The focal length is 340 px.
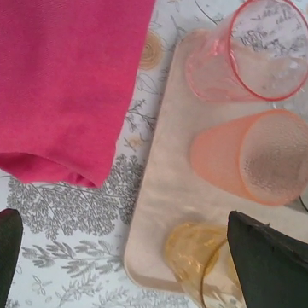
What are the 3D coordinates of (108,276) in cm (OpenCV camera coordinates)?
(-4.6, 12.3, 32.6)

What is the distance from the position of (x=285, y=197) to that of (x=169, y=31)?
195 millimetres

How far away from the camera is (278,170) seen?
1.042 ft

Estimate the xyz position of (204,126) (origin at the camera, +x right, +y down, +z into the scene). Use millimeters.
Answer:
(52, -28, 362)

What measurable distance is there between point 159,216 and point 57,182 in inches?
4.30

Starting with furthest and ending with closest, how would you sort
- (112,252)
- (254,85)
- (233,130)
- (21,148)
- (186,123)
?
(254,85), (186,123), (112,252), (233,130), (21,148)

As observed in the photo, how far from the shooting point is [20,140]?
252mm

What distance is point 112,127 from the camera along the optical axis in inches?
11.44

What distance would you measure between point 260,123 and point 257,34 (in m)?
0.150

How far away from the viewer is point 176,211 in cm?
35.0

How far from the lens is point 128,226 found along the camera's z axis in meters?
0.333

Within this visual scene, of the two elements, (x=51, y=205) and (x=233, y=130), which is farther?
(x=51, y=205)

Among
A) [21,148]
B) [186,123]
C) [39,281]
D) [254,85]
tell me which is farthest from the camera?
[254,85]

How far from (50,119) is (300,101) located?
11.63 inches

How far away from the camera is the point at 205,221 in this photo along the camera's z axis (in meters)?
0.365

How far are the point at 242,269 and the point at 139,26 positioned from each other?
246 millimetres

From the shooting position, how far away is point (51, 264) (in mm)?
303

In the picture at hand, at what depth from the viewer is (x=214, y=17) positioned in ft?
1.208

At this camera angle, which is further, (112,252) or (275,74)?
(275,74)

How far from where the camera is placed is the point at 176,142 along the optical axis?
0.349 meters

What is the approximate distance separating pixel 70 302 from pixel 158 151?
0.566ft

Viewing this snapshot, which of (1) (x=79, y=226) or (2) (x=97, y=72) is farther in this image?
(1) (x=79, y=226)

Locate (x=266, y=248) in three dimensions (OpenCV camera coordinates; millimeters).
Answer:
(36, 31, 110)
